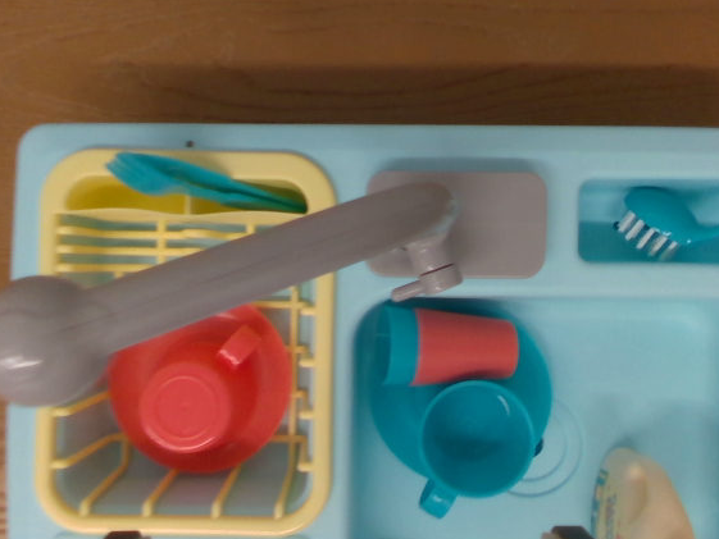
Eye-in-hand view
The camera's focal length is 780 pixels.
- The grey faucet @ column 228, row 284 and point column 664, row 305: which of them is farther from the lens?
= point column 664, row 305
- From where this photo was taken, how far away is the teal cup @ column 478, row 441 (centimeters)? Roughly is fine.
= 43
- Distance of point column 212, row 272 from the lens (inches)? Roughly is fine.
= 8
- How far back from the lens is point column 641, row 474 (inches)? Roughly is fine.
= 15
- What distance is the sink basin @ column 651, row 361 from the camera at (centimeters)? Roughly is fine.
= 43
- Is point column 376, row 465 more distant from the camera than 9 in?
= Yes
